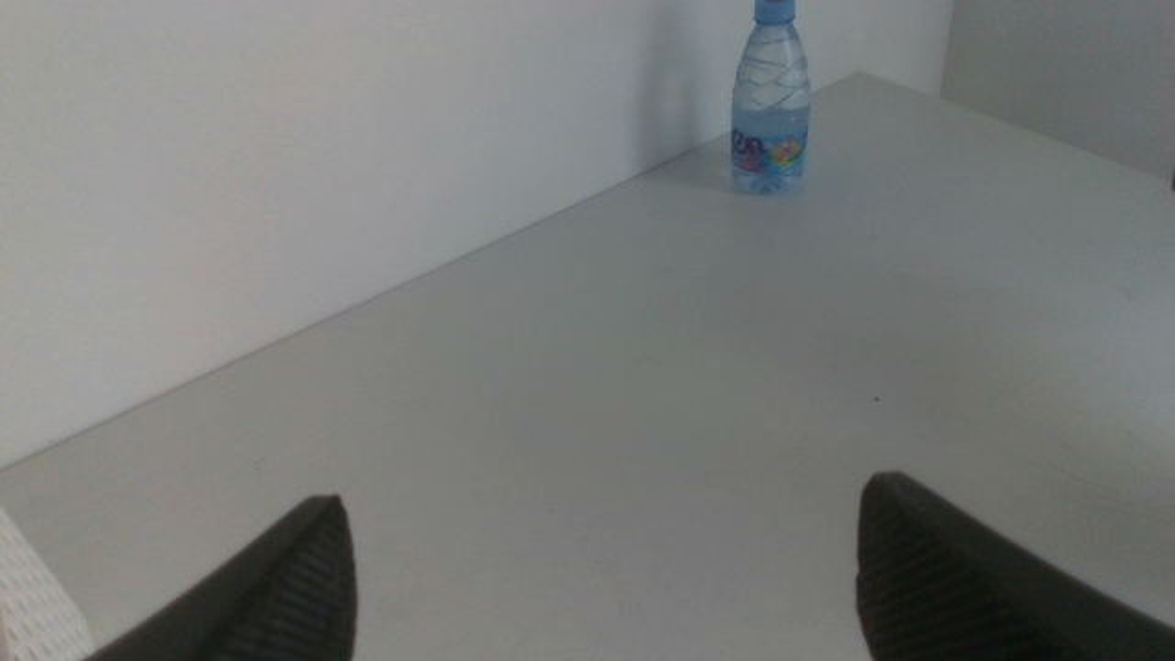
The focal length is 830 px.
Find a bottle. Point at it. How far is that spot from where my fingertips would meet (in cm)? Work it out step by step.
Where the fingertips would meet: pixel (615, 546), depth ≈ 11.9 cm
Bottle: pixel (773, 89), depth ≈ 68.9 cm
Forward = object depth - fingertip depth = 68.9 - 11.9 = 57.0 cm
Right of the fingertips ≈ 15.0 cm
Down from the fingertips ≈ -23.0 cm
Total distance = √(forward² + right² + down²) = √(57.0² + 15.0² + (-23.0)²) = 63.3 cm
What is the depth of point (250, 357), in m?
0.666
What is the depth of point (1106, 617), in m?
0.078
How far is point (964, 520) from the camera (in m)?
0.100
